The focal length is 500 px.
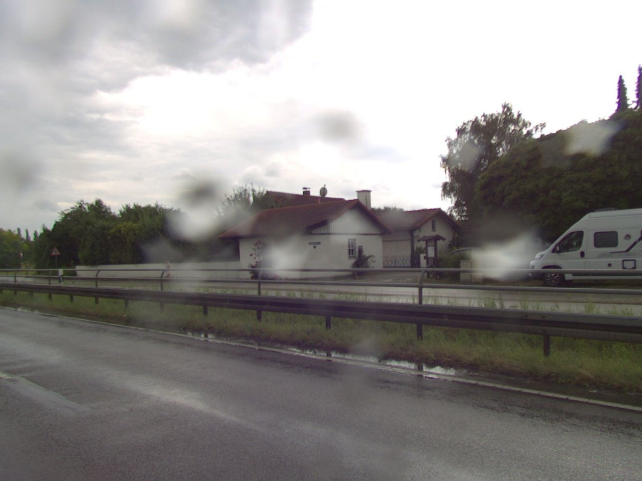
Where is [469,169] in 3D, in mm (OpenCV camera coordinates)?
(16232, -7579, 54759)

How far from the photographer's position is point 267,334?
31.1ft

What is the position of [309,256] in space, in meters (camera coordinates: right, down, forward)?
(-0.68, 0.93, 29.62)

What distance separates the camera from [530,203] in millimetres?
21286

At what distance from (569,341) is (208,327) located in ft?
23.1

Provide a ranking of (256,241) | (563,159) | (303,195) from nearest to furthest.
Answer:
(563,159)
(256,241)
(303,195)

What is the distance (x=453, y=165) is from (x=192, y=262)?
33900 millimetres

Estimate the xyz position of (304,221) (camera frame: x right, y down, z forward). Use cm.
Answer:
(-104, -115, 3090)

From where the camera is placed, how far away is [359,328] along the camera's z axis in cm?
979

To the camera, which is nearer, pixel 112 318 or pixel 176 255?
pixel 112 318

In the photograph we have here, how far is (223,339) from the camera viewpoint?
998 cm

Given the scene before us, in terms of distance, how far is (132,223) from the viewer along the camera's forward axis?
1719 inches

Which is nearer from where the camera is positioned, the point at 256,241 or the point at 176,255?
the point at 256,241

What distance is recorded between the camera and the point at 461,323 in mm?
7245

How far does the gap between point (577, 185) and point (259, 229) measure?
19.1 meters

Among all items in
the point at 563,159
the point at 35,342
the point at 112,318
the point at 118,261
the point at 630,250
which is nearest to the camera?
the point at 35,342

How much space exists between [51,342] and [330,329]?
554 centimetres

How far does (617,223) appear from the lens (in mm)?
16656

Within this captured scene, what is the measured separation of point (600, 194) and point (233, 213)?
25.7 meters

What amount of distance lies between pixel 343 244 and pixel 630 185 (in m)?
15.8

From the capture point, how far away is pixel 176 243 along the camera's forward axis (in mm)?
35103

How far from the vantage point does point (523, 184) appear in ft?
70.4

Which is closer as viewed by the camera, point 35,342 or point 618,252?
point 35,342
